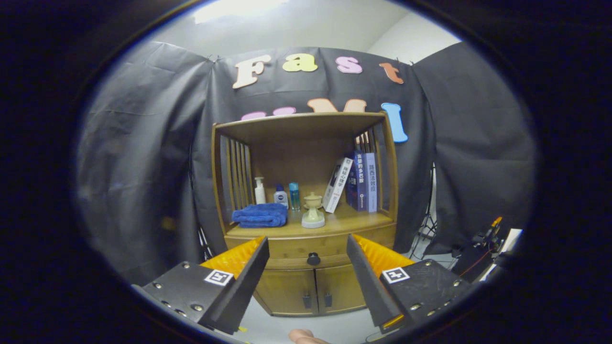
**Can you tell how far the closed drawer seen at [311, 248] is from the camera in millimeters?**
about 402 mm

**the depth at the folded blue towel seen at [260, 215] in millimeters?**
about 466 mm

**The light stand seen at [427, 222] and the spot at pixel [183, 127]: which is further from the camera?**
the light stand seen at [427, 222]

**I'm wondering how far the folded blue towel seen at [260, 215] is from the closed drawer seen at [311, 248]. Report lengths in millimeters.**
about 194 mm

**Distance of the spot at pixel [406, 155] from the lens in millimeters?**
about 844 mm

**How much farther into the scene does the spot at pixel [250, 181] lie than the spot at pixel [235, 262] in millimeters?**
about 617 mm

